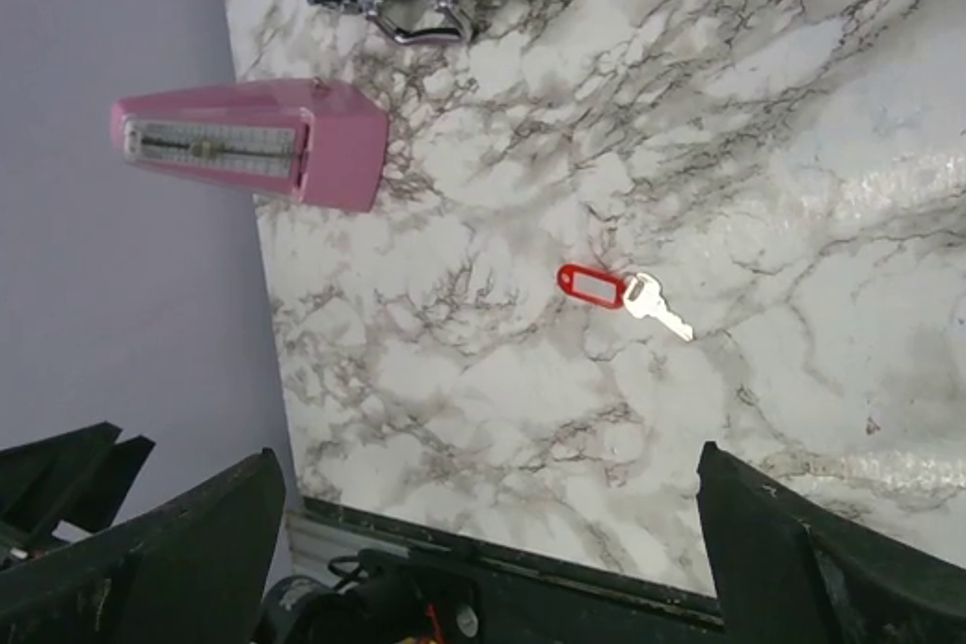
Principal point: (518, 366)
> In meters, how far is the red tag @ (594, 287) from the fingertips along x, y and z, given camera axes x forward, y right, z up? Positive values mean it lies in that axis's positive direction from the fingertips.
[0.322, 0.055, 0.071]
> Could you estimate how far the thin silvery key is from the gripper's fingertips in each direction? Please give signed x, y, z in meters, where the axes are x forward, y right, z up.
[0.296, 0.083, 0.065]
